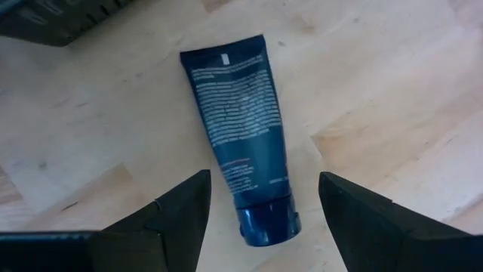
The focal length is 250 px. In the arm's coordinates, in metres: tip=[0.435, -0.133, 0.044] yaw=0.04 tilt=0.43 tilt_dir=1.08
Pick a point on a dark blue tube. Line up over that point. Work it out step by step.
Dark blue tube: at (238, 151)
Where the gripper would land: (265, 181)
Error right in the picture ≈ -0.011 m
Error up in the picture ≈ 0.013 m
Picture right, in the arm's axes = (cos(yaw), sin(yaw)) = (cos(0.04), sin(0.04)) = (0.999, 0.040)
Picture up, in the arm's axes = (-sin(yaw), cos(yaw)) = (-0.040, 0.999)
Move = error right · picture right + error up · picture up = -0.011 · (0.999, 0.040) + 0.013 · (-0.040, 0.999) = (-0.012, 0.013) m
Goal = tip + move = (0.435, -0.133) + (-0.012, 0.013) = (0.423, -0.120) m
Length of the move = √((-0.012)² + 0.013²) = 0.018 m
Lined up before moving (within 0.02 m)? 0.018 < 0.02, so yes
